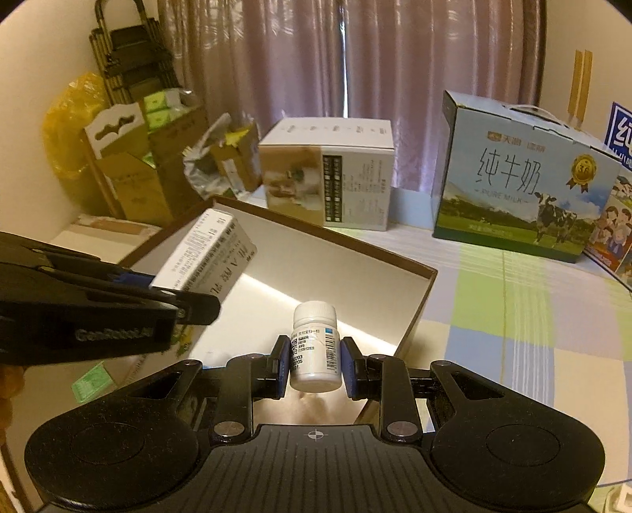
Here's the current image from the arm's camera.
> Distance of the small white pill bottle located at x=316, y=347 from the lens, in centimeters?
Close to 12.5 centimeters.
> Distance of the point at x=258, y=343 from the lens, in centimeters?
Close to 29.4 centimeters.
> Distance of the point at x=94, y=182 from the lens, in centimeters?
Close to 97.7 centimeters.
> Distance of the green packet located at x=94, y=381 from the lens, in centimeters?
Close to 19.2 centimeters.
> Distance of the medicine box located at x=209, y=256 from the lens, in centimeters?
Close to 16.2 centimeters.
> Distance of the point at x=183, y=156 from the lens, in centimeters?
Close to 84.1 centimeters.
